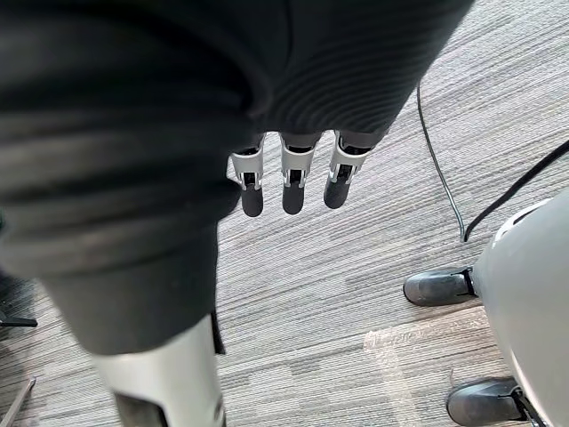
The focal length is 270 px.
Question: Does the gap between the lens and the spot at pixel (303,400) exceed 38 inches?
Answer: No.

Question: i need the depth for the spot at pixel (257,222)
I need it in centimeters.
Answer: 68.9 centimeters.

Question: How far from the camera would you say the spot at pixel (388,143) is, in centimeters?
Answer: 58.4 centimeters.

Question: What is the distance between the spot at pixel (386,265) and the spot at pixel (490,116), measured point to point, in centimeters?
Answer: 35.3 centimeters.

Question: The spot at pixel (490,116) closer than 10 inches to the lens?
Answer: No.

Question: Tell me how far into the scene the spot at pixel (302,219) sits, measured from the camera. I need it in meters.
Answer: 0.638 meters.

